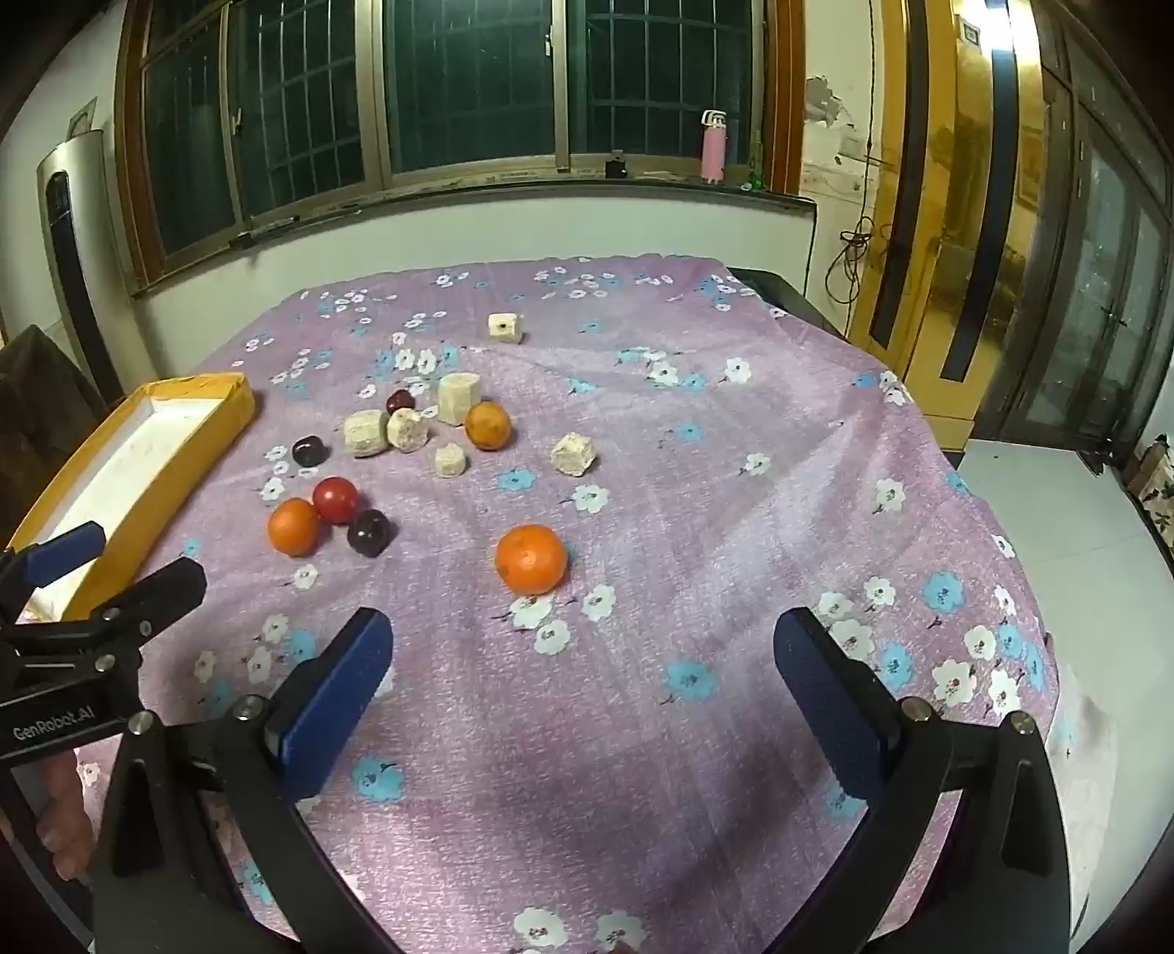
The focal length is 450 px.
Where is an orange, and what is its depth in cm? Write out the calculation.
Position in the image: (532, 555)
Edge pixels: (511, 529), (550, 589)
Span in the image = √((550 - 511)² + (589 - 529)²) = 72 px
Physical span ≈ 3.4 cm
Distance from the camera = focal length × physical span / span in the image = 450 × 3.4 / 72 = 21.2 cm
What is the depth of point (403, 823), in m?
0.126
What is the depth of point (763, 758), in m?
0.145
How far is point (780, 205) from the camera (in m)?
1.054
